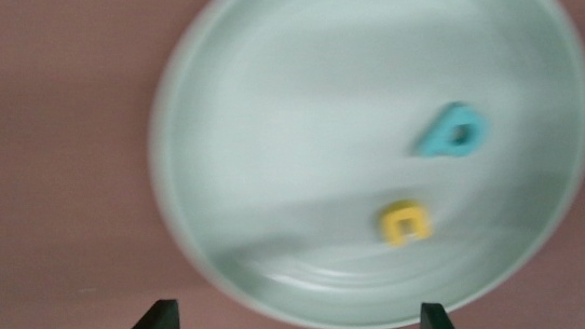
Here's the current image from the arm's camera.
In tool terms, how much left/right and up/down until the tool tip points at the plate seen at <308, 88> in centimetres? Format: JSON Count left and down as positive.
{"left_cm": -0.1, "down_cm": -8.9}
